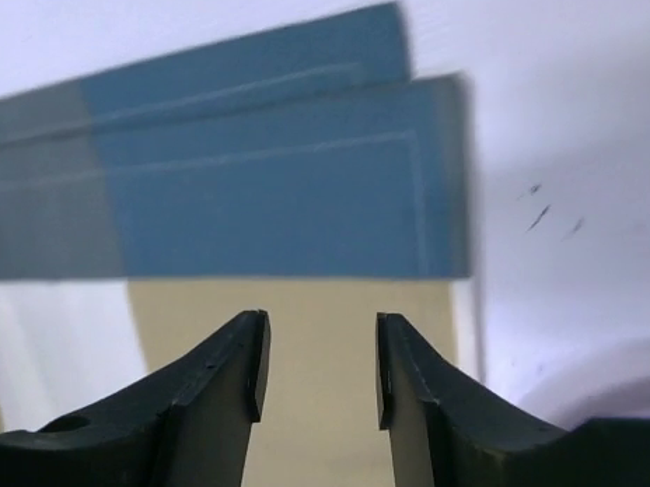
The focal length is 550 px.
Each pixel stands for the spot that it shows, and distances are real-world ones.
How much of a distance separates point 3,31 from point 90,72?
0.059m

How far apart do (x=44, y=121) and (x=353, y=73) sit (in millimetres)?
175

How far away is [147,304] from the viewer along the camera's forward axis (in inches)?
11.82

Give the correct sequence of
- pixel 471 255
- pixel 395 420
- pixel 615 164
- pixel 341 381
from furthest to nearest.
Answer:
pixel 341 381, pixel 471 255, pixel 615 164, pixel 395 420

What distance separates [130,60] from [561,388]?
0.812 feet

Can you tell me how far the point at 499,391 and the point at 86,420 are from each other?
0.201 metres

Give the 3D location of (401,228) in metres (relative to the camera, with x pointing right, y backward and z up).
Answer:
(0.033, -0.238, 0.006)

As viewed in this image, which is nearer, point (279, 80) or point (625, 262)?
point (625, 262)

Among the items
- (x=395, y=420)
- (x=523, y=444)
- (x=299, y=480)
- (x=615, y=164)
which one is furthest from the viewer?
(x=299, y=480)

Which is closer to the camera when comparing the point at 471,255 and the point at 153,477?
the point at 153,477

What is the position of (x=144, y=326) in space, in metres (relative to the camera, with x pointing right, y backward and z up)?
(-0.099, -0.305, -0.046)

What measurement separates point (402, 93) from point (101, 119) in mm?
156

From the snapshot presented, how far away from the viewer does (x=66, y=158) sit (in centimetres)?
29.7

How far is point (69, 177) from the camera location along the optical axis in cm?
29.9

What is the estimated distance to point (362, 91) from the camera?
0.229 m

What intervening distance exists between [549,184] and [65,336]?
28.3 centimetres

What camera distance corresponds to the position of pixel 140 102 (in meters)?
0.271

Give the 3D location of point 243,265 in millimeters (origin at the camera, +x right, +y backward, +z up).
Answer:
(-40, -272, -11)

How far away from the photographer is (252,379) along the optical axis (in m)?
0.138

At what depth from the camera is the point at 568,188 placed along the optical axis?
0.209m

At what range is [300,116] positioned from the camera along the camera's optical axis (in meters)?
0.242

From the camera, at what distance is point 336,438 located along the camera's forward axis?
0.908ft

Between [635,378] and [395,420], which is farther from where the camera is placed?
[635,378]
